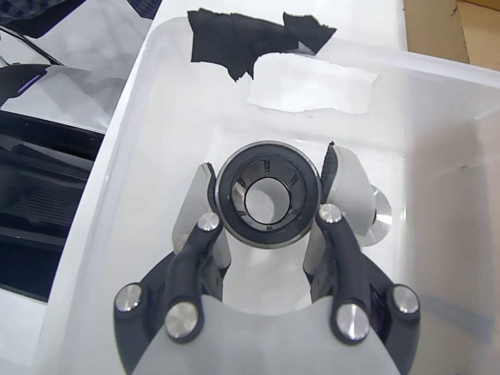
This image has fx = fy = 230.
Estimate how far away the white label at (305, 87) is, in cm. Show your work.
True size ≈ 7.1 cm
Edges: (254, 76), (369, 101)
Size in pixels = √((369 − 254)² + (101 − 76)²) = 118 px
Depth = focal length × true size ÷ size in pixels = 230 × 7.1 ÷ 118 = 13.8 cm
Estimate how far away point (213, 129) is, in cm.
19.5
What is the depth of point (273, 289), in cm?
17.0
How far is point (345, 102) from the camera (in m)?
0.142
